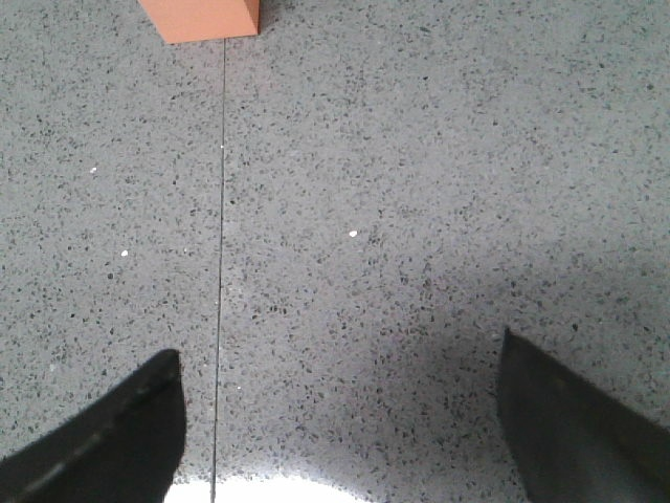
is pixel (667, 297) behind pixel (203, 113) depth-wise
(yes/no)
Answer: no
How far does pixel (656, 78) lie from the point of view of this shot (millimetres)?
Answer: 279 millimetres
I'm checking: pixel (397, 173) further than 600 millimetres from the camera? (yes/no)
Answer: no
Looking at this photo, what's the depth of pixel (473, 286) (millimetres)?
Answer: 258 millimetres
400 millimetres — is pixel (221, 263) closer than that to the camera? (yes/no)
Answer: yes
Range to pixel (179, 47) (millimetres)?
Answer: 330 millimetres
